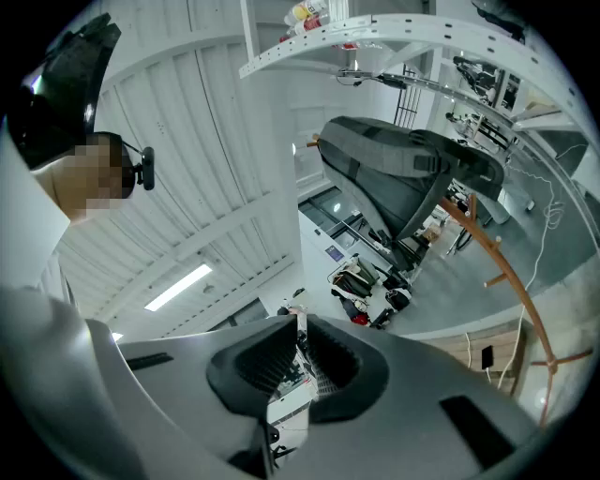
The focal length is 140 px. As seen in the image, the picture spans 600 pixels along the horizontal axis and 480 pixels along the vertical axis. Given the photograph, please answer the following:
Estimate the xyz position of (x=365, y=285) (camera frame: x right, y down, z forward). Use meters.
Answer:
(1.261, 0.846, 2.597)

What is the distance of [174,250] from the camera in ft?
4.92

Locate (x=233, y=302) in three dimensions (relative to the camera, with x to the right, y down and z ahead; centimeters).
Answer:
(-151.7, 135.6, 291.2)

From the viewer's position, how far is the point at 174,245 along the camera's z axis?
4.981 ft

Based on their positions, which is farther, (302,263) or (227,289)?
(302,263)

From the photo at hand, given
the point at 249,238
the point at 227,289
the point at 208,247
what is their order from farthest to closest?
the point at 227,289 > the point at 249,238 > the point at 208,247

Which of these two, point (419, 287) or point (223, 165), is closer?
point (223, 165)

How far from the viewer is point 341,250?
11.884 feet

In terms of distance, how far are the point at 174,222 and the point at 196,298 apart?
1.79 m

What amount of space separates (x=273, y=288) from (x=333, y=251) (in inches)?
68.82

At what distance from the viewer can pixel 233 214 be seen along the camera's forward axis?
1805 mm

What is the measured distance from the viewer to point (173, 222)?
1.36m

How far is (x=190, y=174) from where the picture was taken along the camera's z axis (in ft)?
3.91

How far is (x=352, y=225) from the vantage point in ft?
14.87

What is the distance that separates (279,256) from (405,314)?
2.87 m

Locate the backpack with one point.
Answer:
(402,165)

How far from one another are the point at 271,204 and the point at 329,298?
87.18 inches

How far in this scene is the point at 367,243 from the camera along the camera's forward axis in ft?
13.29
